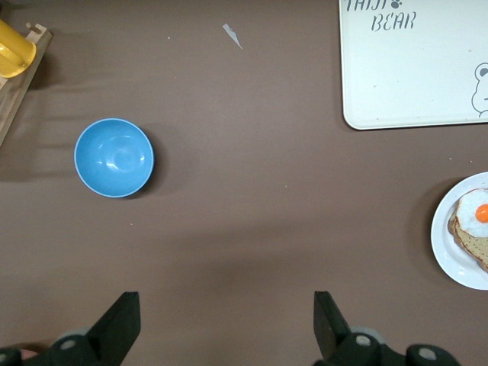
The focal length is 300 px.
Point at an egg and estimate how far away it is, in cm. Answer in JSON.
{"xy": [471, 213], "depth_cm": 53.6}
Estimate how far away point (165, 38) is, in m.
0.54
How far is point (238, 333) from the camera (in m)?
0.58
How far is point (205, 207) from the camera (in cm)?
55.9
